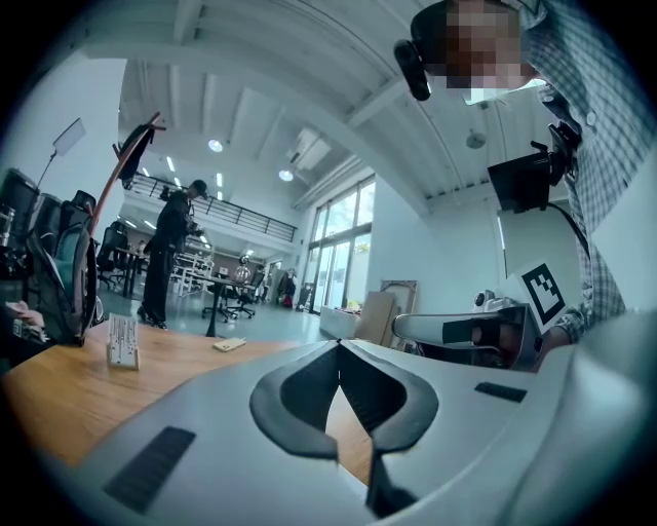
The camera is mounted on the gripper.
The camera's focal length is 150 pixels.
<question>From where this photo was taken, how far away is the spot at (217, 189)?</question>
<answer>I'd say 4.36 m.</answer>
<question>From where this photo was taken, how far away is the spot at (418, 174)?</question>
<answer>I'd say 1.97 m.</answer>
<question>From where this photo was taken, how far away is the spot at (307, 231)?</question>
<answer>I'd say 5.62 m.</answer>
<question>From where this photo was taken, how far away is the spot at (325, 170)?</question>
<answer>I'd say 4.73 m.</answer>
<question>From where this photo was taken, how far away is the spot at (218, 211)?</question>
<answer>I'd say 4.58 m.</answer>
<question>From where this photo was taken, how far away is the spot at (358, 254)?</question>
<answer>I'd say 3.88 m.</answer>
<question>In the actual world, the spot at (218, 211) is how far from the spot at (469, 264)?</question>
<answer>6.88 m or so.</answer>
<question>What depth does the camera see the spot at (469, 264) at?</question>
<answer>It's roughly 1.78 m from the lens.</answer>
